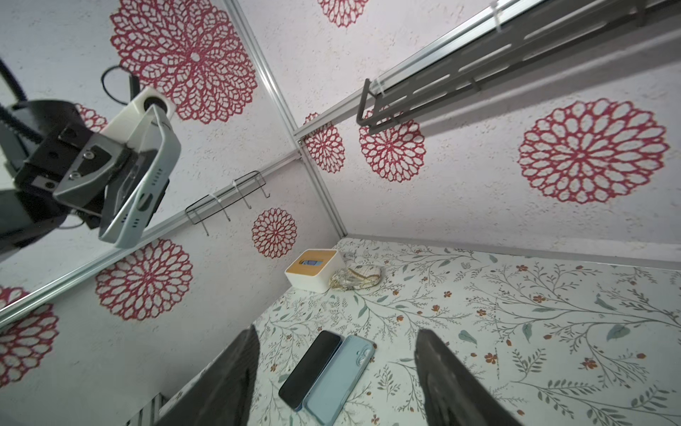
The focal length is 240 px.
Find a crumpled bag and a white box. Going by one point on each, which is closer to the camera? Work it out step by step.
Crumpled bag: pixel (355, 277), depth ≈ 63.3 cm
White box: pixel (313, 271), depth ≈ 70.7 cm
Compare the depths: 63.3 < 70.7
Answer: crumpled bag
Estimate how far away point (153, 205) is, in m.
0.148
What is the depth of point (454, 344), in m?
0.399
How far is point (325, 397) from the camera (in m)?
0.421
